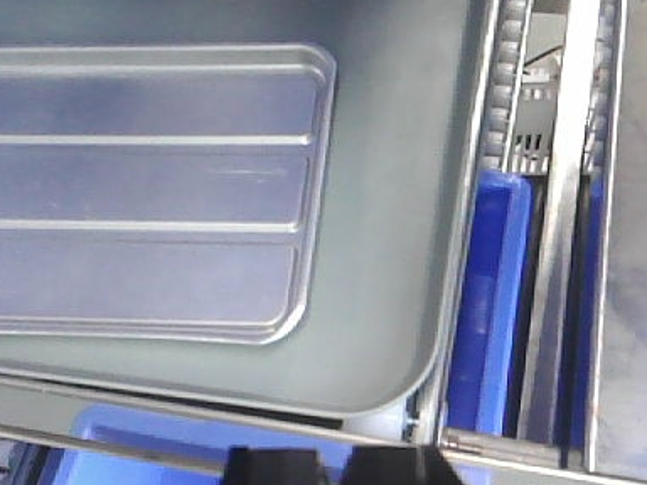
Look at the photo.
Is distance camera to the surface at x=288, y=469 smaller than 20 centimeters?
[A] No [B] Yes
B
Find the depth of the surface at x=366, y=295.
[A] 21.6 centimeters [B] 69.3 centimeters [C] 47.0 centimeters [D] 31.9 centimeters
D
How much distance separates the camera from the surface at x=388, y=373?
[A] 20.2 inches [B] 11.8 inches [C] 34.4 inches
B
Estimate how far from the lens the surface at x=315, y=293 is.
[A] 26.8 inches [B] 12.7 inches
B
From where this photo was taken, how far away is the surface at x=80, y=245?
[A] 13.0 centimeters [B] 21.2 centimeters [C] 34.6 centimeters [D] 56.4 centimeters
C
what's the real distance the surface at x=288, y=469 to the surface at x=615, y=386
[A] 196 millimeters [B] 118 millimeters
A
